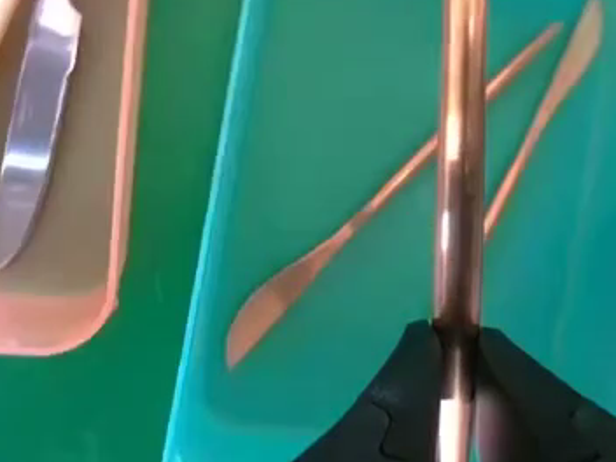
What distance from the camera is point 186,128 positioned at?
0.25m

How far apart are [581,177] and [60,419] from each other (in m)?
0.26

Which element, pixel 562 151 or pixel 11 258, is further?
pixel 562 151

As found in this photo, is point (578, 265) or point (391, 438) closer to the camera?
point (391, 438)

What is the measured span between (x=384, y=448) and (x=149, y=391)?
0.20 m

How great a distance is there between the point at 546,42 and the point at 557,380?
9.49 inches

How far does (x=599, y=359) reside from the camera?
25.4 centimetres

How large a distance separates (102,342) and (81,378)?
1.7cm

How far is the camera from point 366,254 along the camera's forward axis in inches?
10.19

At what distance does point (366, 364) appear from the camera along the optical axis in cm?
26.0

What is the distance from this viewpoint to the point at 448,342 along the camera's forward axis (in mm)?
95

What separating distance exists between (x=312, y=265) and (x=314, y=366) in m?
0.05

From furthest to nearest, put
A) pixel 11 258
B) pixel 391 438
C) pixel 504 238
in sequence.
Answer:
pixel 504 238 → pixel 11 258 → pixel 391 438

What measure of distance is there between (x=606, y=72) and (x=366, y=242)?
0.15 meters

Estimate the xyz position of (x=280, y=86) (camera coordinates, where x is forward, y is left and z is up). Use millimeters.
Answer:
(251, 11, 62)

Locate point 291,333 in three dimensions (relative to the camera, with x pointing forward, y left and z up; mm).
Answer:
(254, 6, -45)

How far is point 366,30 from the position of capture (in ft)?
0.84

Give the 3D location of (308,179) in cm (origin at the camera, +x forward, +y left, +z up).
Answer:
(25.4, -0.1, 2.3)

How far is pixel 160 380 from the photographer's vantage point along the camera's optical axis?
248 mm

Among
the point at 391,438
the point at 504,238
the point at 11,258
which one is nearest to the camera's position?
the point at 391,438

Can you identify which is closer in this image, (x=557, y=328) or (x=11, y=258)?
(x=11, y=258)

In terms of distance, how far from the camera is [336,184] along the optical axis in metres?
0.26

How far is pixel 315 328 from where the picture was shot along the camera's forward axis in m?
0.26
